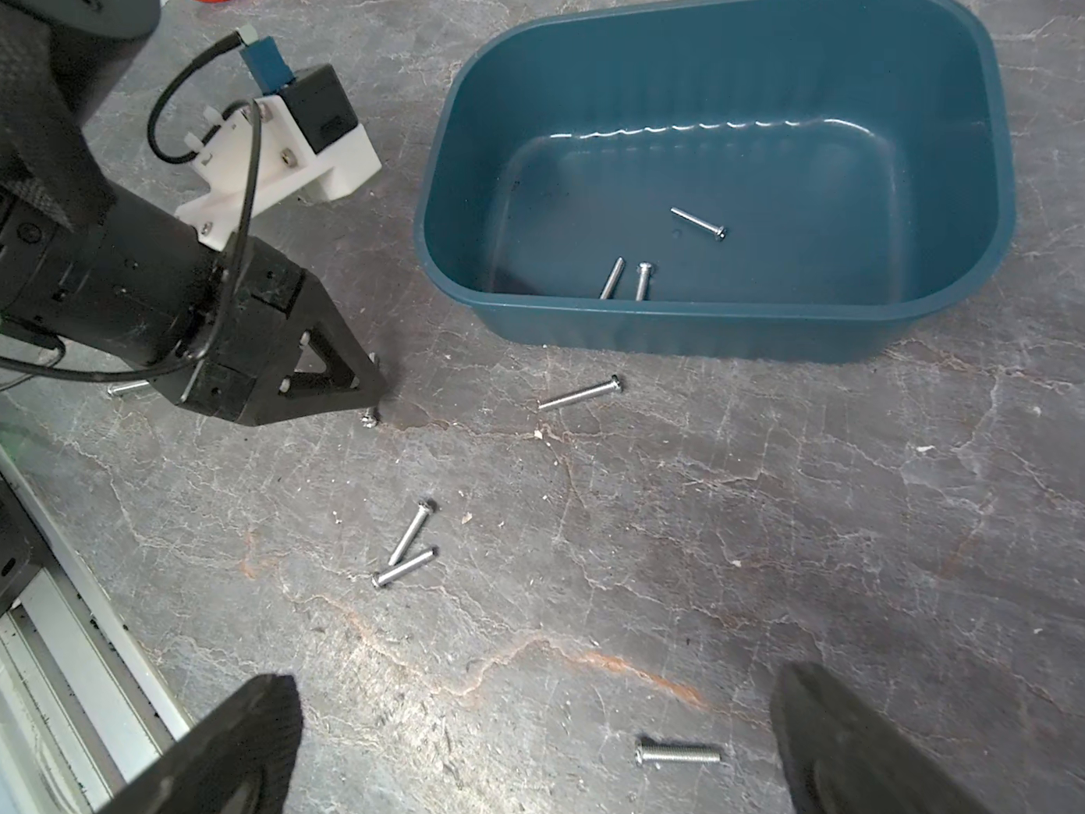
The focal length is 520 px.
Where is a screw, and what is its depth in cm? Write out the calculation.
Pixel: (419, 560)
Edges: (373, 582), (437, 553)
Size in the image = √((437 − 373)² + (582 − 553)²) = 70 px
Physical size ≈ 3.5 cm
Depth = focal length × physical size / size in the image = 520 × 3.5 / 70 = 26.0 cm
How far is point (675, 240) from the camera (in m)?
0.296
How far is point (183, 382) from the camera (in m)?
0.209
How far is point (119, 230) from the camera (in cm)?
18.8
